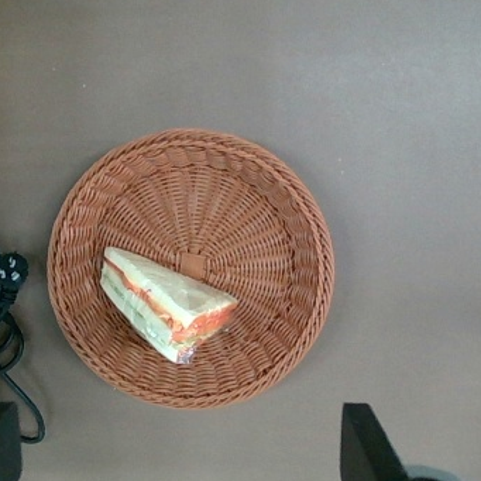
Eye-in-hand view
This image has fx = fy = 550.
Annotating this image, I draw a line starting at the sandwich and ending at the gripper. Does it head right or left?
Right

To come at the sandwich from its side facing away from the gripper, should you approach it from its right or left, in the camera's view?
Left

